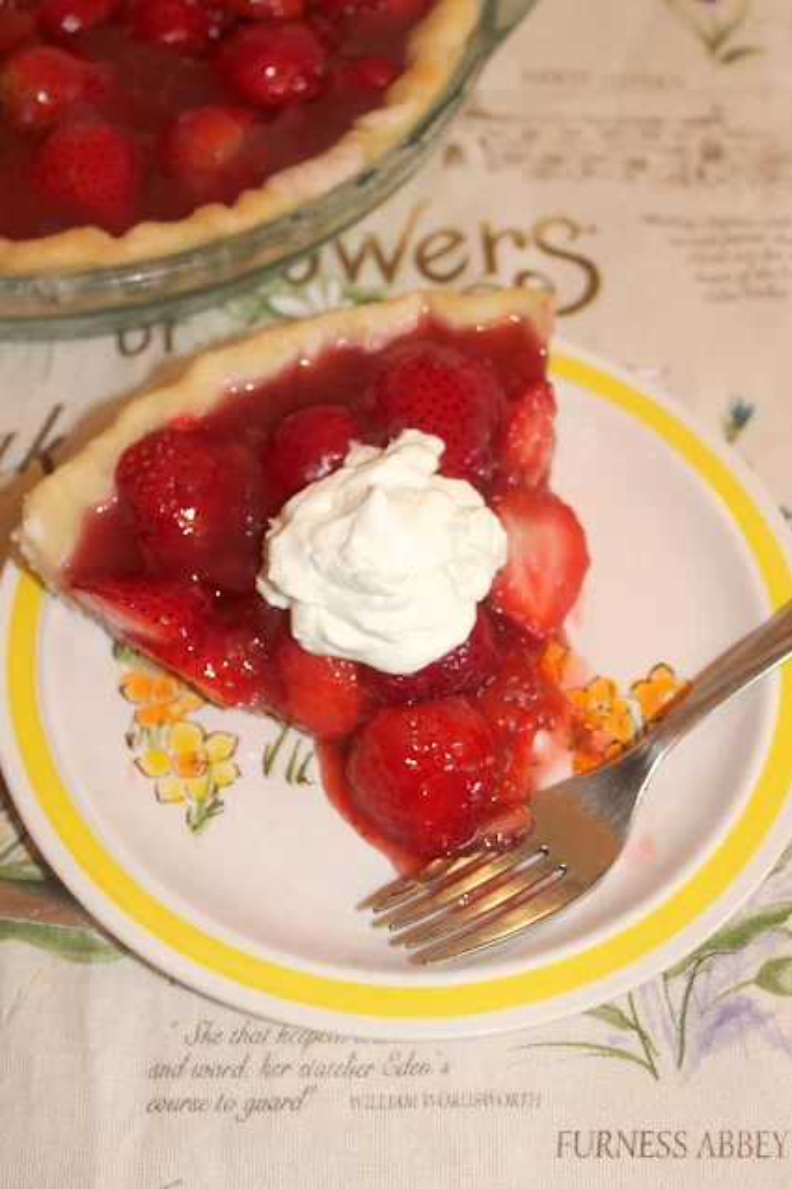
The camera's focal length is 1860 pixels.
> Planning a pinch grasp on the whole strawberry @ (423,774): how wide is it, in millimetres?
Approx. 31 mm.
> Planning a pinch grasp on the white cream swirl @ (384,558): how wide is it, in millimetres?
Approx. 44 mm.
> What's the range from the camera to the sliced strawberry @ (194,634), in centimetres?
Approx. 38.7 cm.
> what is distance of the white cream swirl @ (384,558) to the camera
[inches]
Approx. 14.3 in.
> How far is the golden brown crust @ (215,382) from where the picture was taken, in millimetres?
Approx. 409 mm.
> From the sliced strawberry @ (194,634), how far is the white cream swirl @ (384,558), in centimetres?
Approx. 4.9 cm.
